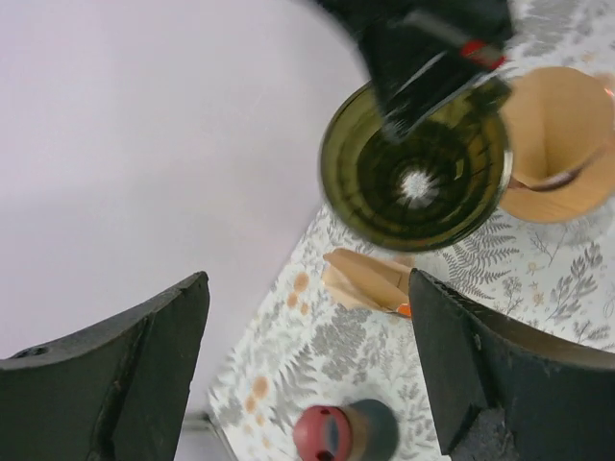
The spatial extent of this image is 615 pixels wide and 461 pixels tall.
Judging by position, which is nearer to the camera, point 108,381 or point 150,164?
point 108,381

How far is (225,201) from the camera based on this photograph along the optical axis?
663mm

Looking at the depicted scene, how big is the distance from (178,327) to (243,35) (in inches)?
22.14

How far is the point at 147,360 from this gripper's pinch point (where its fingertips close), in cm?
7.0

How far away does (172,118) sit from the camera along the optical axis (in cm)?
55.8

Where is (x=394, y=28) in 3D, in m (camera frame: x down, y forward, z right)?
(-0.097, 0.178, 0.039)

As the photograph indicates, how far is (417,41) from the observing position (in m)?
0.182

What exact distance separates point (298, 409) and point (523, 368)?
0.651m

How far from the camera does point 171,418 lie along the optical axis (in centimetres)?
10.9

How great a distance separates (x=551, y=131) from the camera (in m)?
0.356

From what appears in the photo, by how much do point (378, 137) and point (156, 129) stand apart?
16.52 inches

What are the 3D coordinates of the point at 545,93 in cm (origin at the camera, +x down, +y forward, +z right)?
(-12.6, 34.1, 21.2)

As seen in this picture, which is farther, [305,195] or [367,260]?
[305,195]

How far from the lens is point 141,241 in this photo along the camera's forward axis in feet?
1.985

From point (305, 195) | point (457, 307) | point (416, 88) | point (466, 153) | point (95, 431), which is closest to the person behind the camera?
point (95, 431)

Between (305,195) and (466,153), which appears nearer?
(466,153)

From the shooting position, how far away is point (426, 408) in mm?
515

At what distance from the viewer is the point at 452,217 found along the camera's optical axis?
0.233m

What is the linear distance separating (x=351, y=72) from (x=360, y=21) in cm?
56.9

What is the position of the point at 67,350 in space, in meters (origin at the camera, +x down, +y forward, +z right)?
(0.023, 0.073, -0.048)

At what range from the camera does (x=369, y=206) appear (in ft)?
0.834

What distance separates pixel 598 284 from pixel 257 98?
54.3cm

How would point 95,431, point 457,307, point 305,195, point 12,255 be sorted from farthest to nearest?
point 305,195, point 12,255, point 457,307, point 95,431

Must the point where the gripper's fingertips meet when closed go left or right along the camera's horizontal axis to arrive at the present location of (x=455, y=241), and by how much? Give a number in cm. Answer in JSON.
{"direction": "right", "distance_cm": 8.1}

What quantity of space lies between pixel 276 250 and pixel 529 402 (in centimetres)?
71.5

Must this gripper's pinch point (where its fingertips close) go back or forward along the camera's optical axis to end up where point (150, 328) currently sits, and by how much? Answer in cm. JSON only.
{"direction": "back", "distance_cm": 5.5}

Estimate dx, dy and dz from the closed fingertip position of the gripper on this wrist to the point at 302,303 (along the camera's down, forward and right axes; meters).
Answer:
(0.118, 0.578, -0.019)
